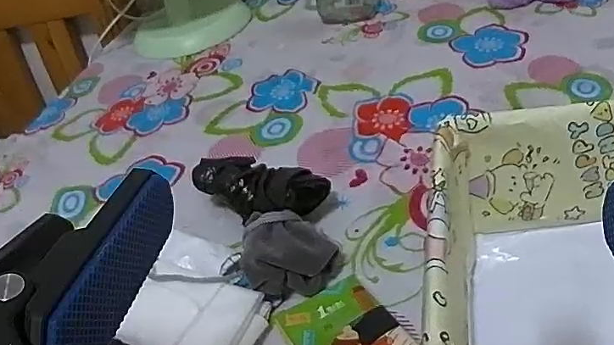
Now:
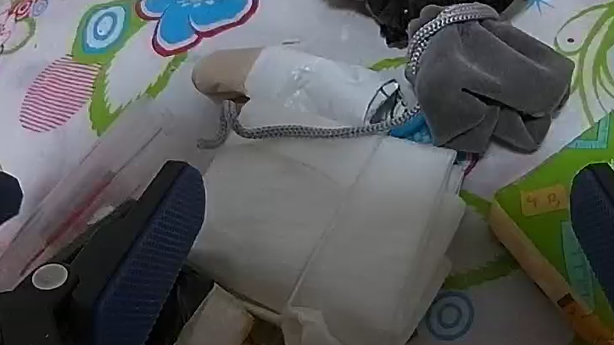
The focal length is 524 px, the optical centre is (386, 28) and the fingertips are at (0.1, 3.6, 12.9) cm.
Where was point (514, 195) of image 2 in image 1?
[283, 316]
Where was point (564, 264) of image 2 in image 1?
out of view
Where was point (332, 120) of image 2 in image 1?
[201, 273]
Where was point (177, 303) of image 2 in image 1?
out of view
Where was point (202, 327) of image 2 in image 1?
out of view
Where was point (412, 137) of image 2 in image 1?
[243, 285]
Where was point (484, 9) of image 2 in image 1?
[288, 214]
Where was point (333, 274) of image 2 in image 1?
out of view
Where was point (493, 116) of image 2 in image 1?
[279, 275]
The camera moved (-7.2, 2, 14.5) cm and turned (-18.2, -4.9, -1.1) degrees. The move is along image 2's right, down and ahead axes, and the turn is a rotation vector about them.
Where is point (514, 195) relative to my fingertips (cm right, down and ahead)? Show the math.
Same point in image 1: (283, 316)
Lens distortion: too large to triangulate
Estimated depth ≈ 14.4 cm
Right of the camera ≈ 3.7 cm
Down from the camera ≈ 4.9 cm
From the fingertips = (right, down, depth) - fingertips = (3.7, 4.9, 14.4) - (0.1, 3.6, 12.9) = (3.6, 1.3, 1.5) cm
Between the fingers? maybe
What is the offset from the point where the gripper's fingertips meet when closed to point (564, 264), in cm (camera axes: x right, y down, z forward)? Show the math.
Same point in image 1: out of view, so can't triangulate
Estimated depth ≈ 12.7 cm
Right of the camera ≈ 4.9 cm
Down from the camera ≈ 6.5 cm
From the fingertips = (right, down, depth) - fingertips = (4.9, 6.5, 12.7) - (0.1, 3.6, 12.9) = (4.8, 2.9, -0.2) cm
Between the fingers? no
